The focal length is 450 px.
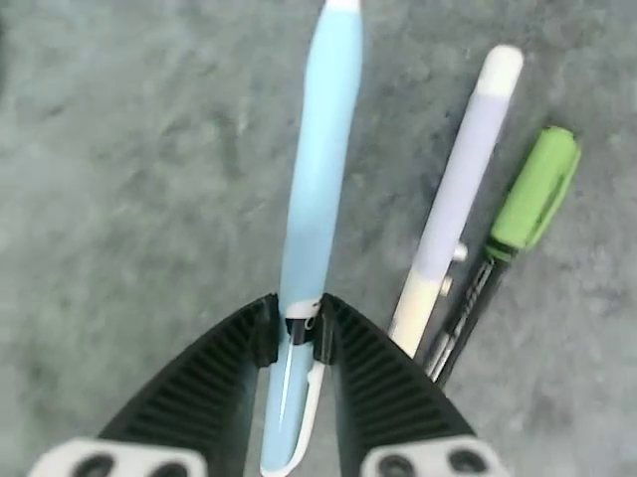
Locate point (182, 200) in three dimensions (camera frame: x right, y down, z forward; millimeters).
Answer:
(-52, -14, 162)

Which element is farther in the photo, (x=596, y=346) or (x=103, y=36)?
(x=596, y=346)

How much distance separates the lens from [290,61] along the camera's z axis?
154 millimetres

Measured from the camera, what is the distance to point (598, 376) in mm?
195

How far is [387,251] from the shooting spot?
173 mm

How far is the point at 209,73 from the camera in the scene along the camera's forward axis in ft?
0.50

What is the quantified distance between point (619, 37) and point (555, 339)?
0.386 feet

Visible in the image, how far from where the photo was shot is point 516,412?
19.7 cm

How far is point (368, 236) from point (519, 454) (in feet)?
0.41

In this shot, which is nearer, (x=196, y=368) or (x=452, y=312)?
(x=196, y=368)

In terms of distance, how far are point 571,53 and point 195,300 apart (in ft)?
0.54

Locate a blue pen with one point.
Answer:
(318,169)

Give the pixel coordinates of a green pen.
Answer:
[532, 194]

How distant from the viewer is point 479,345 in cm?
18.6

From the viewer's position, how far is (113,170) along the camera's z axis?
158 mm

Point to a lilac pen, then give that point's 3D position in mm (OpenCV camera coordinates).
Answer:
(458,209), at (46, -11, 160)

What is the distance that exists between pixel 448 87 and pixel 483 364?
0.369 feet

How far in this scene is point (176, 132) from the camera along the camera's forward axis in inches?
6.17

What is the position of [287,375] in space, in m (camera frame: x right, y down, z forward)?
(-0.012, 0.039, 0.130)
